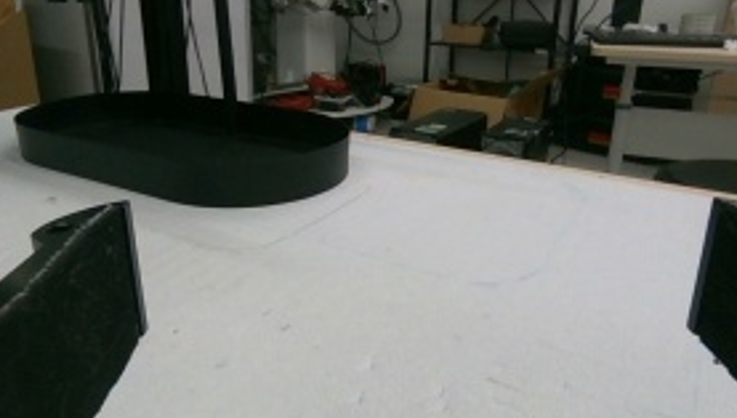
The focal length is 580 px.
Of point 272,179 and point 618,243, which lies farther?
point 272,179

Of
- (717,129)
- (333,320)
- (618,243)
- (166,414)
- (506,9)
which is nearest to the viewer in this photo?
(166,414)

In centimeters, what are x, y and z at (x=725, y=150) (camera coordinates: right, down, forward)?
(105.4, -17.4, 172.7)

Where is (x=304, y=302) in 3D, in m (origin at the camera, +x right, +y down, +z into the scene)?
(-0.029, 0.042, 0.260)

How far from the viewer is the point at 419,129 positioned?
1.79 m

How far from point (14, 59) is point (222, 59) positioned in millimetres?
1689

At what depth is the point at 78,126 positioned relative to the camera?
539mm

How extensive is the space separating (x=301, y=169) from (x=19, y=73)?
1.86m

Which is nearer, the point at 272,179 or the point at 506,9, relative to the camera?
the point at 272,179

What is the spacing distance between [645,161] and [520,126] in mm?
458

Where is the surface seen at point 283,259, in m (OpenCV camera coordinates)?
(-0.044, 0.026, 0.299)

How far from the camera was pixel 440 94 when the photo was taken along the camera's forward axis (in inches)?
108.15

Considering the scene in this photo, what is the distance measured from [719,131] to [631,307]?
173.5cm

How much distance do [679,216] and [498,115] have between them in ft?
7.33

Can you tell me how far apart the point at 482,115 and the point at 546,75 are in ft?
3.29

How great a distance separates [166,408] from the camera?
0.632 feet

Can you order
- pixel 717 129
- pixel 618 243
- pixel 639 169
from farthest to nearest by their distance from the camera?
pixel 639 169, pixel 717 129, pixel 618 243

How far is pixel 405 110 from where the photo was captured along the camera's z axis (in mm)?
3232

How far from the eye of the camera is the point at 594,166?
259.1cm

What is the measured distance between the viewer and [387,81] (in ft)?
11.57

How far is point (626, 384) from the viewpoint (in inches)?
8.28

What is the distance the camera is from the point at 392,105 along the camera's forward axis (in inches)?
128.20

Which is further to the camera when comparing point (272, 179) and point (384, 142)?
point (384, 142)
